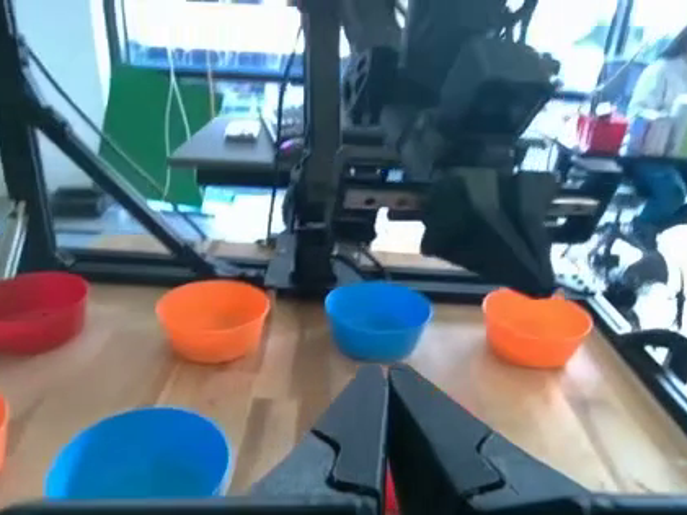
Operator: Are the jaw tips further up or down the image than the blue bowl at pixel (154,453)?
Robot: up
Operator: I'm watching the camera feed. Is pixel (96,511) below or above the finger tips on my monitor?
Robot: below
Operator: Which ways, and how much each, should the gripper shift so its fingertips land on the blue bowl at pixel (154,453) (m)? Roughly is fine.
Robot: 0.16 m left; 0.21 m down; 0.25 m forward
